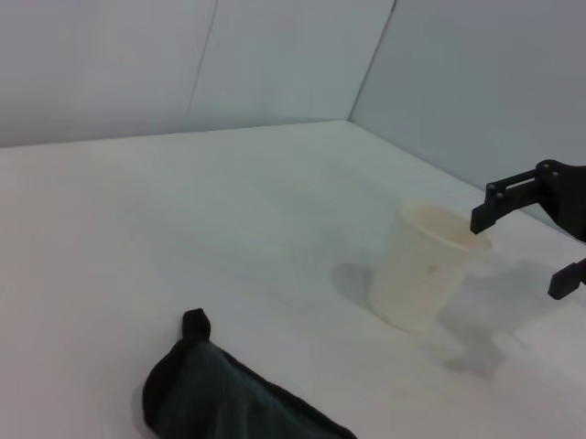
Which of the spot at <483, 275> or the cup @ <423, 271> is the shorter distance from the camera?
the cup @ <423, 271>
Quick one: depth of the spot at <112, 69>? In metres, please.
0.500m
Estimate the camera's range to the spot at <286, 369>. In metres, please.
0.326m
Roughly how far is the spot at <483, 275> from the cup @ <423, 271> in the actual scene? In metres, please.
0.213m
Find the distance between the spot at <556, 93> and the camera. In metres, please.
0.753m
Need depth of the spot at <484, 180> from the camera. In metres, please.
0.832m
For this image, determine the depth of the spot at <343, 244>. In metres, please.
0.503m
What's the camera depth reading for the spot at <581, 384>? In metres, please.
0.444m
